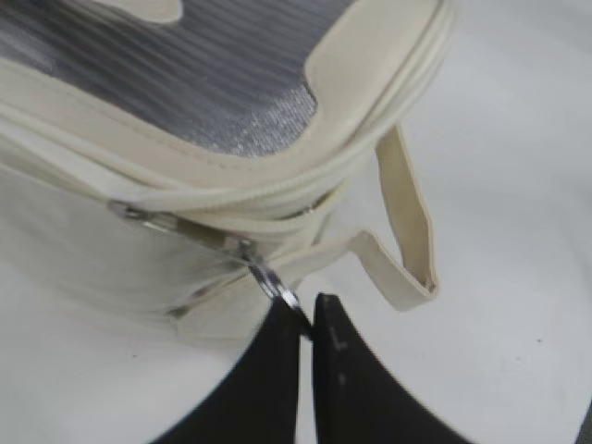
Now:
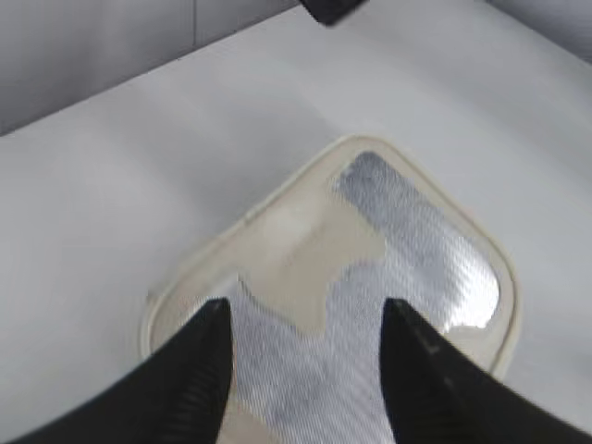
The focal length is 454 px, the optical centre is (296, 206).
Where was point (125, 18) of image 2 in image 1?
out of view
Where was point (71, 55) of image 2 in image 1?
out of view
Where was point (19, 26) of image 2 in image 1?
out of view
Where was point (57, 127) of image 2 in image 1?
out of view
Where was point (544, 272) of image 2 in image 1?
[506, 89]
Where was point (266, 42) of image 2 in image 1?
out of view
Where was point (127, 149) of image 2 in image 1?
out of view
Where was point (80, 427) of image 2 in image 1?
on the gripper
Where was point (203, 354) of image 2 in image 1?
on the gripper
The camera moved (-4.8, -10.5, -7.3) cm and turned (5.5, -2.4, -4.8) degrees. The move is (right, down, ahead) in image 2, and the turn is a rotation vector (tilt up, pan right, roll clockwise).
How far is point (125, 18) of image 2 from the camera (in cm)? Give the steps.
Same point in image 1: out of view, so can't triangulate
Estimated depth ≈ 47.0 cm
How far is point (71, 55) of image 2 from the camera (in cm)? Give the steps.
Same point in image 1: out of view, so can't triangulate
Estimated depth ≈ 45.4 cm
